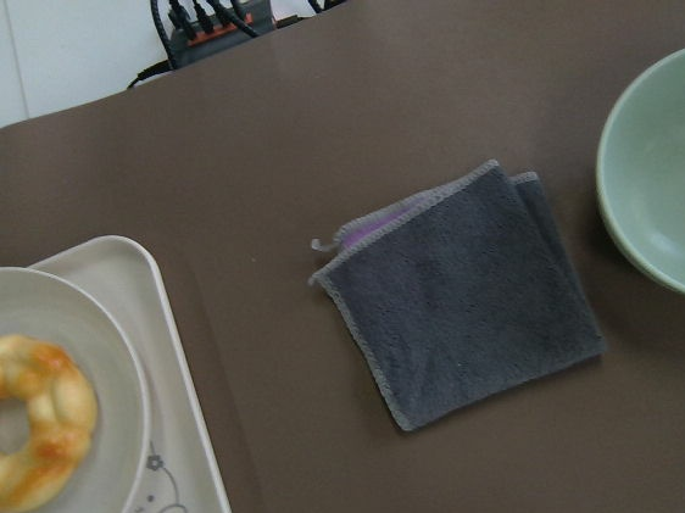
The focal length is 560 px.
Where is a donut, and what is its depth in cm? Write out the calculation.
Pixel: (39, 374)
Opposite edges: (48, 343), (48, 501)
Span in the image = 501 − 343 = 158 px
Physical span ≈ 9.2 cm
Depth = focal length × physical span / span in the image = 560 × 9.2 / 158 = 32.6 cm
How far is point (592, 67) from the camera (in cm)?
34.3
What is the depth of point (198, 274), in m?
0.358
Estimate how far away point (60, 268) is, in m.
0.366
